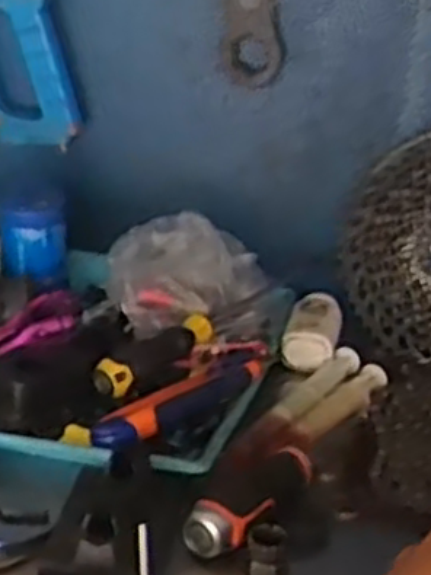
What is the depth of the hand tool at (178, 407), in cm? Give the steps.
Opposite edges: (95, 447), (267, 358)
Physical size across the view ≈ 13.4 cm
Size in pixels = √((267 − 95)² + (447 − 358)²) = 194 px
Focal length ≈ 950 px
Depth = focal length × physical size / size in pixels = 950 × 13.4 / 194 = 65.6 cm
